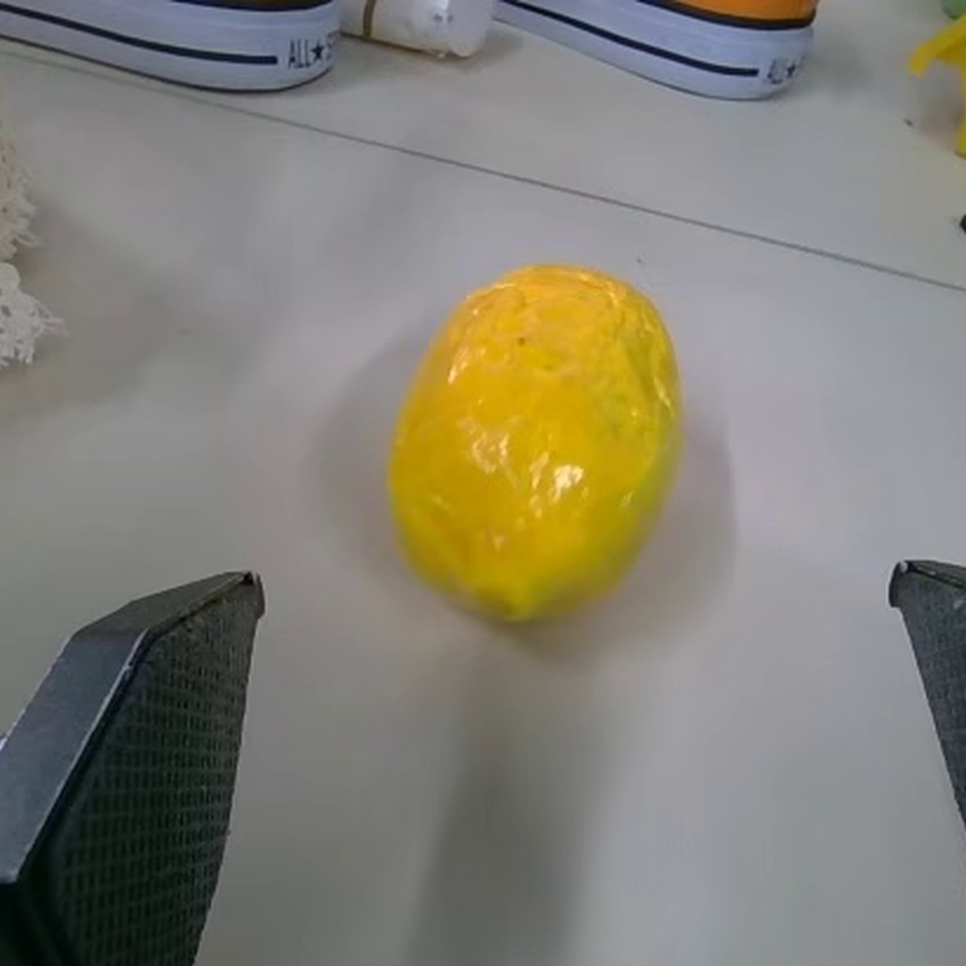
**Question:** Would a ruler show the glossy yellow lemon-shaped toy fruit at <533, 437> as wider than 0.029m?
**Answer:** yes

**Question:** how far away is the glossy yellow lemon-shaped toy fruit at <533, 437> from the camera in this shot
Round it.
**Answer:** Close to 14cm.

